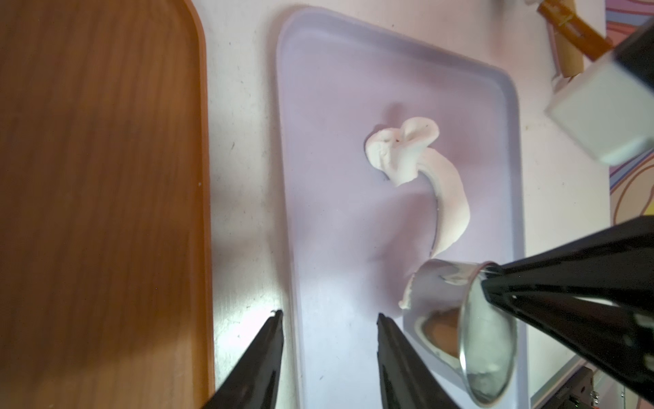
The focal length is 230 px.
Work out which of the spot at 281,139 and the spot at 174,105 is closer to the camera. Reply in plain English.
Of the spot at 281,139 and the spot at 174,105, the camera is closer to the spot at 174,105.

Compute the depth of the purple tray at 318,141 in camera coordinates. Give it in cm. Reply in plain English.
Measured from the camera, the purple tray at 318,141 is 15.0 centimetres away.

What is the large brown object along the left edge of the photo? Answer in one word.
Tray

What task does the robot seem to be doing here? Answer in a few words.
Emptying a cup into a tray

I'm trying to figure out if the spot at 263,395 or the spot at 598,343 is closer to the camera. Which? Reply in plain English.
The spot at 263,395 and the spot at 598,343 differ in depth, and the closer of them is the spot at 263,395.

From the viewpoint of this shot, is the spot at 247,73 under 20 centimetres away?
yes

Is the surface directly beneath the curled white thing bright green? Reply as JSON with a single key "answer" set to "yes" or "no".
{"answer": "no"}

